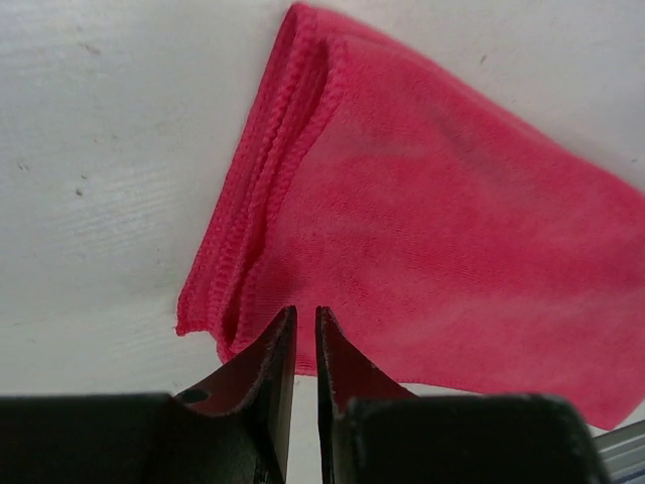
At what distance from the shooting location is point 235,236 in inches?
6.15

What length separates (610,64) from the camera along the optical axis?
0.17 m

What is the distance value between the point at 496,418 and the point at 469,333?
0.20 metres

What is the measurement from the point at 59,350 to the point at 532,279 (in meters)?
0.23

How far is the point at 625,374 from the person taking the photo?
0.902 ft

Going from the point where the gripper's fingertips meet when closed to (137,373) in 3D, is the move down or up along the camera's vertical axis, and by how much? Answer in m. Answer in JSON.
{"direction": "down", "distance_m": 0.036}

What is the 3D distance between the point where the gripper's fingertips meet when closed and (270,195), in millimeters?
46

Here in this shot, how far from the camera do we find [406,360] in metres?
0.21

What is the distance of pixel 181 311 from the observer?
16.8 centimetres

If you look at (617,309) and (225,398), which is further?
(617,309)

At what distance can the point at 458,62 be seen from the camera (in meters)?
0.15

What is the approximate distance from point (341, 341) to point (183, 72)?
0.338 feet

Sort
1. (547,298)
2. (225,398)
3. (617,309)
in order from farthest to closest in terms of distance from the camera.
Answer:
1. (617,309)
2. (547,298)
3. (225,398)

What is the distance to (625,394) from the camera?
11.19 inches

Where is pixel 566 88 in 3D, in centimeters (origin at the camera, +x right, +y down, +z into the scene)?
(10.4, -6.8, 16.9)

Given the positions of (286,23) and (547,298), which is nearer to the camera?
(286,23)

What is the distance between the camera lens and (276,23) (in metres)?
0.13

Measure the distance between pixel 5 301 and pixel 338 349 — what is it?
142mm

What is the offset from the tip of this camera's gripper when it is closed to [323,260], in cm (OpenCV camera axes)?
(0.6, -1.8, 2.3)

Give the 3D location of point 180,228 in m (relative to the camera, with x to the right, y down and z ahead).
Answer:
(-0.059, -0.007, 0.157)

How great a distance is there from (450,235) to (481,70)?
71 mm

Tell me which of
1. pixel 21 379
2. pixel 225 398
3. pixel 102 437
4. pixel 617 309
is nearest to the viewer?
pixel 102 437

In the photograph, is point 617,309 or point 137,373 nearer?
point 137,373

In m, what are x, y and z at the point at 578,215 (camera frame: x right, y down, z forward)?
(0.125, -0.015, 0.195)

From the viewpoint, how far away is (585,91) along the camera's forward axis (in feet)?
0.56

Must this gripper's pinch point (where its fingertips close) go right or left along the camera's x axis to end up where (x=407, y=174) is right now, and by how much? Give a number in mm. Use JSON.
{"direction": "right", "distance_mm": 40}

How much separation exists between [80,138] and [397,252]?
13.2 cm
